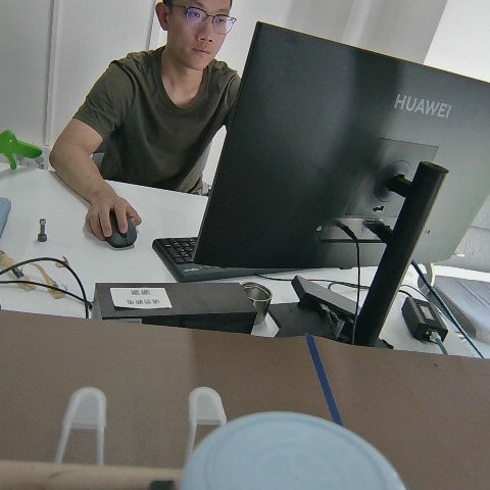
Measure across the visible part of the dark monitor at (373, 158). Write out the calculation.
Physical size ~ 31.5 cm
Edges: (344, 267), (400, 59)
Size in pixels = sqrt((400 - 344)**2 + (267 - 59)**2) = 215 px
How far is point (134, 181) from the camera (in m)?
1.42
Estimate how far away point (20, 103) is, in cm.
219.9
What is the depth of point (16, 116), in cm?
222.5
